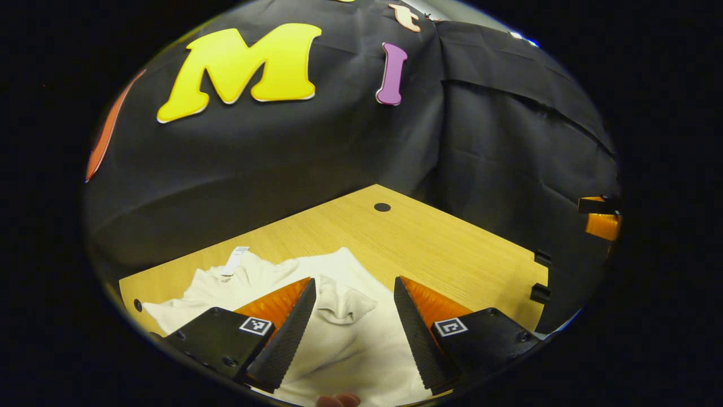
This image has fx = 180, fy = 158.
From where the picture was taken, pixel [485, 99] is about 521 millimetres away.
The cream-white garment at [339, 339] appears at a camera distance of 173 millimetres.
The additional distance from the camera to pixel [483, 148], beyond pixel [286, 130], is 287 millimetres.
Between the wooden table at [452, 254] and the white tag at [234, 261], the one more in the foreground is the white tag.
Looking through the camera, pixel [457, 200] is about 797 millimetres away.
From the lens, pixel [383, 139] is about 578 millimetres away.
